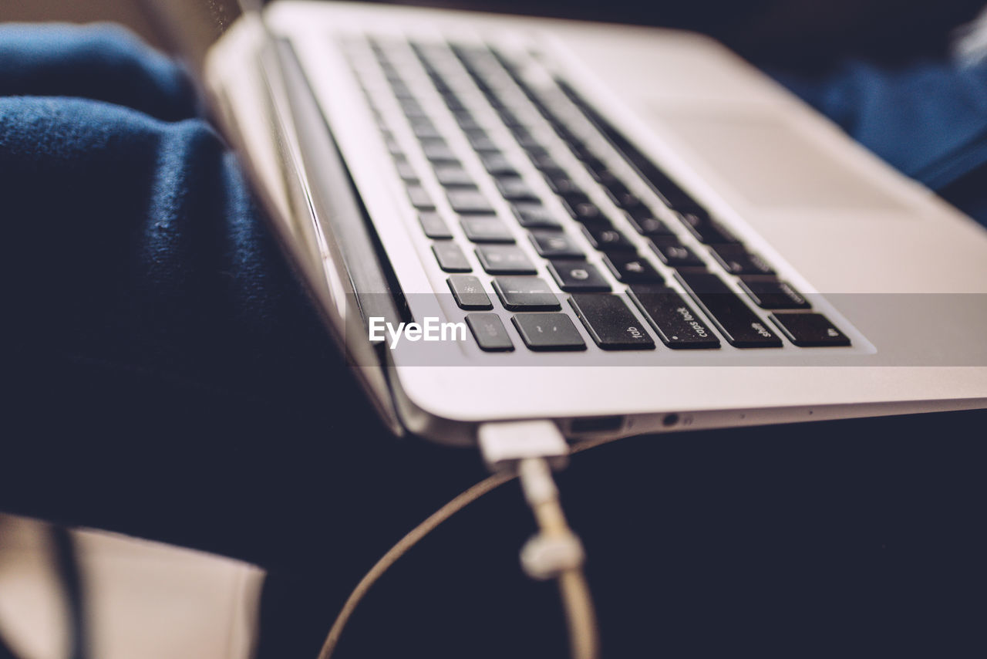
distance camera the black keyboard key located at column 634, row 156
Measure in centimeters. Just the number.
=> 27.5
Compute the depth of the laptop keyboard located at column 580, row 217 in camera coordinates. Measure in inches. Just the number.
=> 8.9
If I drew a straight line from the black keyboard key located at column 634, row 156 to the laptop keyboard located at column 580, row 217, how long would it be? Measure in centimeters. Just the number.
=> 6.3
